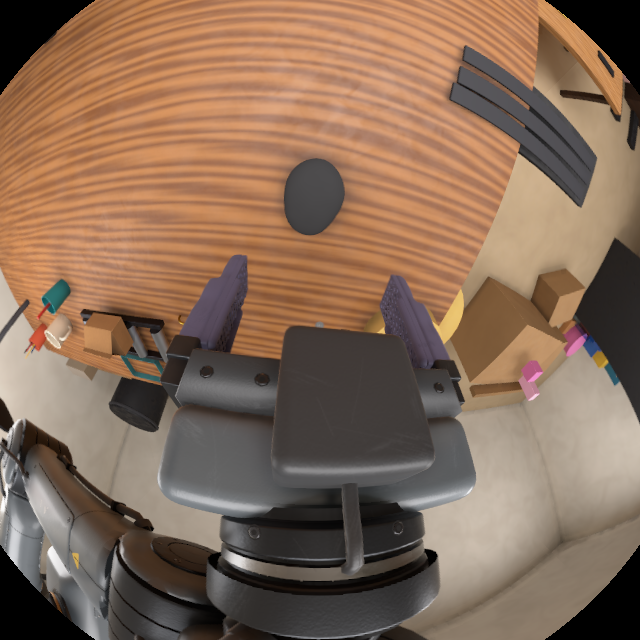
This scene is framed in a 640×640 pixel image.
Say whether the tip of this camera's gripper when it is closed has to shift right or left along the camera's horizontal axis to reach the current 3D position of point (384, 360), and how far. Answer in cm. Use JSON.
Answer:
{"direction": "right", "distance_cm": 1.6}

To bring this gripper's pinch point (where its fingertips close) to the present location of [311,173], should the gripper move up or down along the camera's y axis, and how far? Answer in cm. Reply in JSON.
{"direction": "up", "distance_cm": 17.2}

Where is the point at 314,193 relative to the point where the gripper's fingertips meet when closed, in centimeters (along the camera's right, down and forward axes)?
(-0.6, -15.0, 14.0)

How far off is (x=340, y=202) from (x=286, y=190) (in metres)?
0.080

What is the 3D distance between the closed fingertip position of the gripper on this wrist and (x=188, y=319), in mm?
89

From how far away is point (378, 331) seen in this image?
46.3 centimetres

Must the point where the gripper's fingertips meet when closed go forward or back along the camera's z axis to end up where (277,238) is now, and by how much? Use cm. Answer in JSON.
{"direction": "forward", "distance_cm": 22.2}

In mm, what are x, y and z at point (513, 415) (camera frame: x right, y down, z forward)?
(3257, 1607, 2791)

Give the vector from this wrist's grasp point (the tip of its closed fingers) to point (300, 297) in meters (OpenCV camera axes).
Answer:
(-0.037, -0.018, 0.309)

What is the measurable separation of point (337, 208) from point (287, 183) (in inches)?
3.22

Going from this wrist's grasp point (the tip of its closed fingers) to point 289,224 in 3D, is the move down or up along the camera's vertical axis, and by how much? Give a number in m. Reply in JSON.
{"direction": "up", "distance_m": 0.130}

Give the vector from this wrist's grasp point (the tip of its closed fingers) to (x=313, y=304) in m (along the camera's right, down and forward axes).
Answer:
(-0.012, -0.005, 0.321)

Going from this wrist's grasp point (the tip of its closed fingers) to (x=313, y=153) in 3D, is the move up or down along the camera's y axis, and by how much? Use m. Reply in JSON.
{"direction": "up", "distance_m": 0.216}

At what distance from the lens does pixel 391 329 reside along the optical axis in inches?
5.66

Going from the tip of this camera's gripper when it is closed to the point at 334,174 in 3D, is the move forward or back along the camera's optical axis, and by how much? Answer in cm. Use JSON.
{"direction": "forward", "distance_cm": 12.3}

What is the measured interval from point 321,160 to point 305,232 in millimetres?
119

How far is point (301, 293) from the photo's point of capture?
45.8 centimetres

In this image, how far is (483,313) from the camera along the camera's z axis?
51.32 inches

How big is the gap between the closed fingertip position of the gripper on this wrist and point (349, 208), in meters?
0.246

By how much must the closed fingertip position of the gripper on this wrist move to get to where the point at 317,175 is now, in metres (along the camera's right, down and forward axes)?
(-0.002, -0.169, 0.121)
